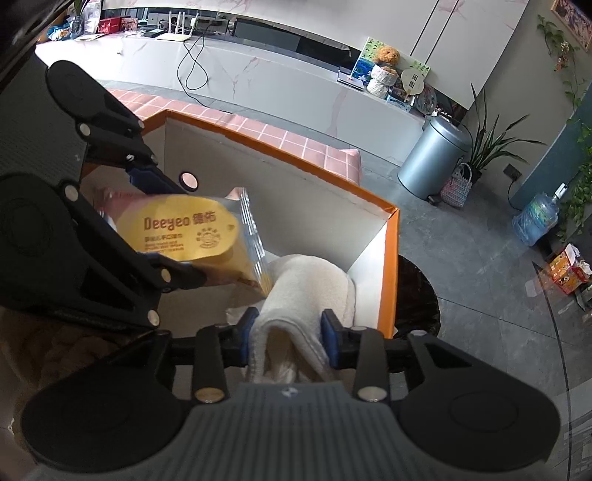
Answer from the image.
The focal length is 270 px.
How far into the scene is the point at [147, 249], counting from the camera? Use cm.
Approximately 14.8 centimetres.
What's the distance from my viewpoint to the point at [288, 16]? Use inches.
Its depth is about 44.3 inches.
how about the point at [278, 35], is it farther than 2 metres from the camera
No.
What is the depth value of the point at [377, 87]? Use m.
The camera is 1.229 metres from the point at [377, 87].
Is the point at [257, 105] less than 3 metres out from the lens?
Yes.
